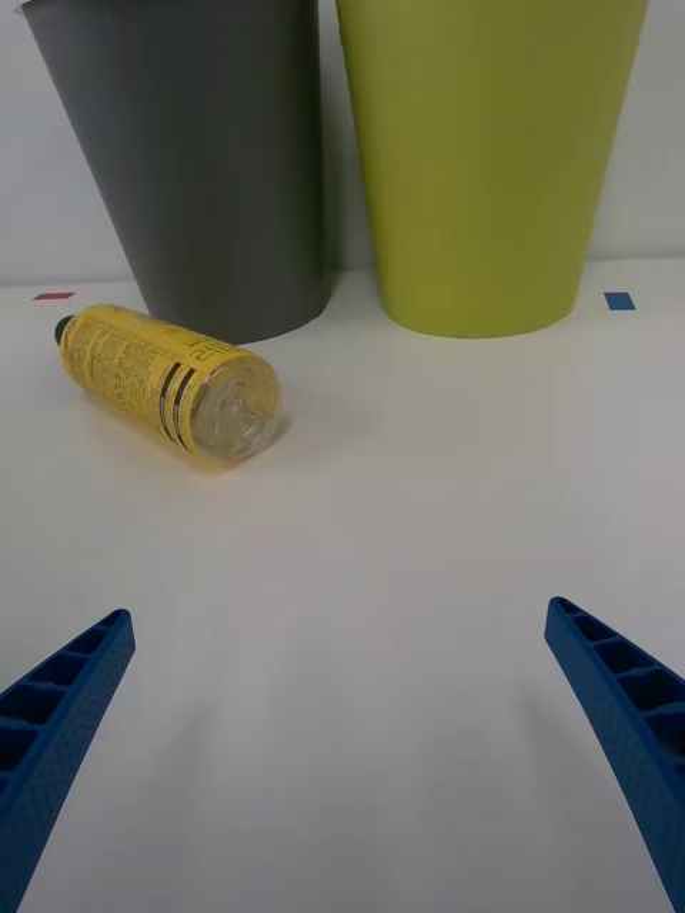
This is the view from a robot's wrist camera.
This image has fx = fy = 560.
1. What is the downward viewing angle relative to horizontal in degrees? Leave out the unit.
36
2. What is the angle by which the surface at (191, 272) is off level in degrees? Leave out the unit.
87
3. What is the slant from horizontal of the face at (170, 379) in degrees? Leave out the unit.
43
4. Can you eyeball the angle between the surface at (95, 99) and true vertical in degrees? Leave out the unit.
11
